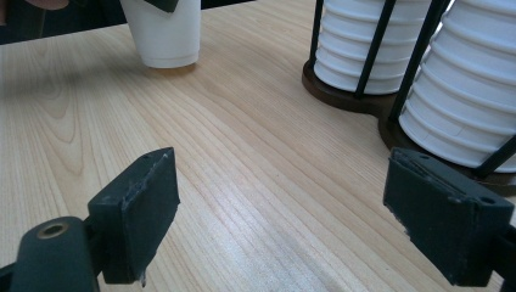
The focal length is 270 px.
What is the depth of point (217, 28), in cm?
38.9
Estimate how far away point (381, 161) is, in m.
0.19
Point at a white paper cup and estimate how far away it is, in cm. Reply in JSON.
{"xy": [166, 33], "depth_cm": 24.9}
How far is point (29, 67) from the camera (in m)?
0.29
